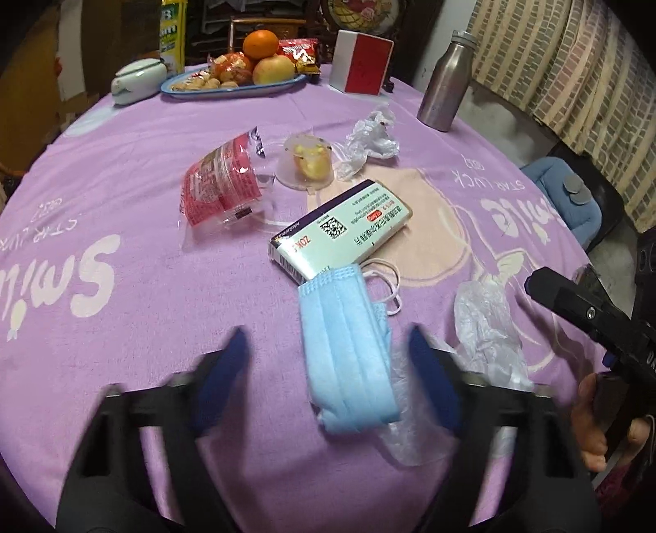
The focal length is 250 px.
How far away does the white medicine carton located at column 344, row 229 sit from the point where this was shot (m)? 0.161 meters.
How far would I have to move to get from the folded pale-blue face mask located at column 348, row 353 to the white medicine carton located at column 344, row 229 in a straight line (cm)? 8.9 centimeters.
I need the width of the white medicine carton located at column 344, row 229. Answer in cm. 4.7 centimeters.
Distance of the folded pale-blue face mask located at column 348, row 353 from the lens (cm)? 9.2 centimeters.
